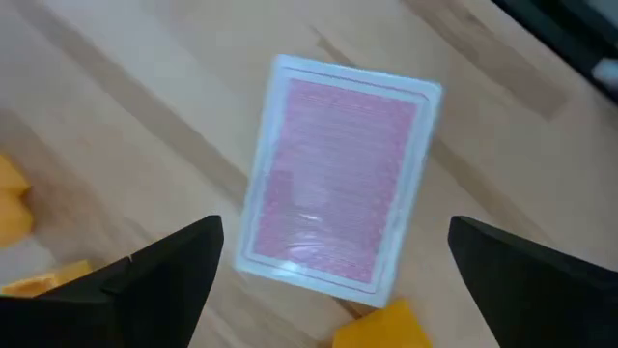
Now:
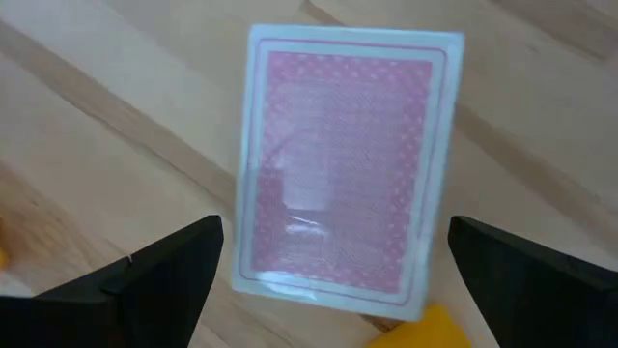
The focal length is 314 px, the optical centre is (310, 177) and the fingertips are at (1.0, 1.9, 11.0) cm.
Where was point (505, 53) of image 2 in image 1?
[475, 102]
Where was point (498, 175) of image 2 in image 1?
[459, 196]
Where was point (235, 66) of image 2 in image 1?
[255, 82]
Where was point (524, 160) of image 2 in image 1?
[481, 187]
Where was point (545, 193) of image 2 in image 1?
[494, 214]
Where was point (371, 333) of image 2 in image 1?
[344, 319]
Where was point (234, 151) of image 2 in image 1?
[249, 154]
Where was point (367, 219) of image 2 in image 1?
[352, 221]
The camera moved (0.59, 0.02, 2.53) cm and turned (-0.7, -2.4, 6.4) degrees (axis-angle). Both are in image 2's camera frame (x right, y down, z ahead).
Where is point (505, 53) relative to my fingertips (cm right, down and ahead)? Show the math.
In image 1: (475, 102)
Lens distortion: small
Corrected for the turn = (475, 102) rotated by (0.7, 2.4, -6.4) degrees = (483, 77)
Shift in y = 77 − 53 = 24 px
Pixels from centre = 77 − 177 = -100 px
Depth = (focal length × move down − pixels from centre × move ahead) / shift = (314 × 0.02 − (-100) × 2.53) / 24 = (6.28 − (-253)) / 24 = 259.28 / 24 = 10.8 cm
Right of the camera = (x − centre x) × depth / focal length = (505 − 310) × 10.8 / 314 = 6.7 cm
Down from the camera = (y − centre y) × depth / focal length = (53 − 177) × 10.8 / 314 = -4.3 cm
Offset = (right, down, depth) − fingertips = (6.7, -4.3, 10.8) − (1.0, 1.9, 11.0) = (5.7, -6.2, -0.2) cm
Between the fingers? no
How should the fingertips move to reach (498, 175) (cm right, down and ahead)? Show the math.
In image 1: (459, 196)
Lens distortion: small
Corrected for the turn = (459, 196) rotated by (0.7, 2.4, -6.4) degrees = (476, 175)
Shift in x = 476 − 498 = -22 px
Pixels from centre = 476 − 310 = 166 px
Depth = (focal length × move right − pixels from centre × move ahead) / shift = (314 × 0.59 − 166 × 2.53) / (-22) = (185.26 − 419.98) / (-22) = -234.72 / (-22) = 10.7 cm
Right of the camera = (x − centre x) × depth / focal length = (498 − 310) × 10.7 / 314 = 6.4 cm
Down from the camera = (y − centre y) × depth / focal length = (175 − 177) × 10.7 / 314 = -0.1 cm
Offset = (right, down, depth) − fingertips = (6.4, -0.1, 10.7) − (1.0, 1.9, 11.0) = (5.4, -2.0, -0.3) cm
Between the fingers? no
